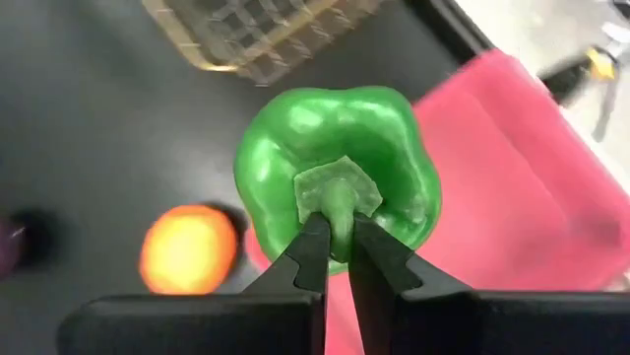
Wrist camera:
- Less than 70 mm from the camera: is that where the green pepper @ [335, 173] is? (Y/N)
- N
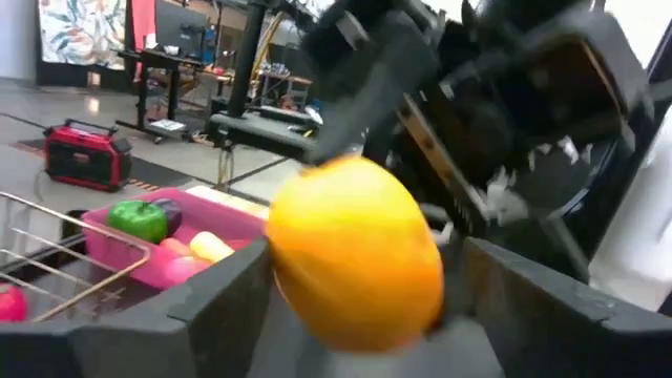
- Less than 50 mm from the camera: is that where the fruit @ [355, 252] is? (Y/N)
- N
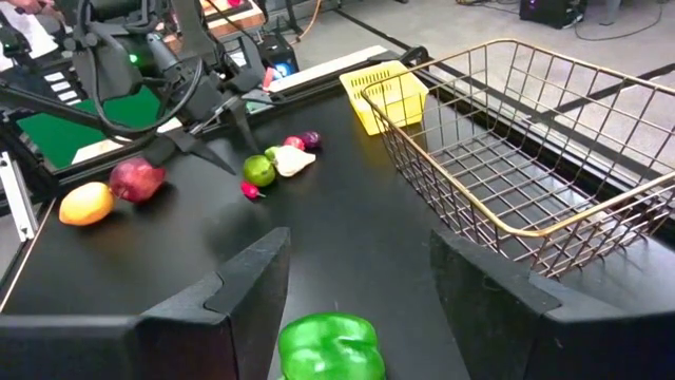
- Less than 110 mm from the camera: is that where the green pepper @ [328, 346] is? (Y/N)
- N
